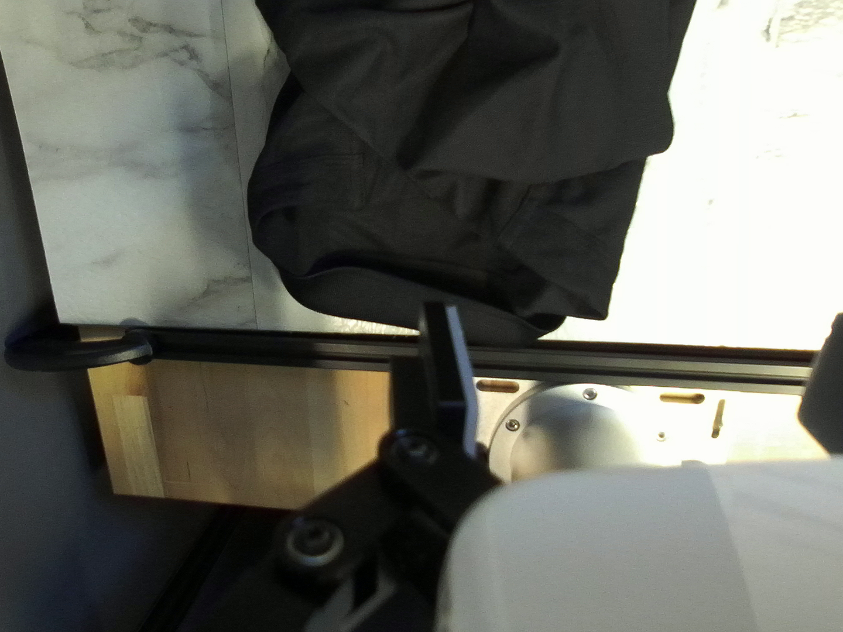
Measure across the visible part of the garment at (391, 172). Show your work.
Actual size ≈ 21.5 cm
Edges: (253, 172), (641, 172)
Size in the image = 641 - 253 = 388 px
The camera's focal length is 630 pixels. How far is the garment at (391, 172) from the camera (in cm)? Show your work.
Distance = focal length * actual size / size in the image = 630 * 21.5 / 388 = 34.9 cm
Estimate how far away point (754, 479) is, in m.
0.07
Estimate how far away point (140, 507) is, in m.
0.65
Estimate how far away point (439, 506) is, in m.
0.09
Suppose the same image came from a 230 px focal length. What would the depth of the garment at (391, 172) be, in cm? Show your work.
Distance = focal length * actual size / size in the image = 230 * 21.5 / 388 = 12.7 cm
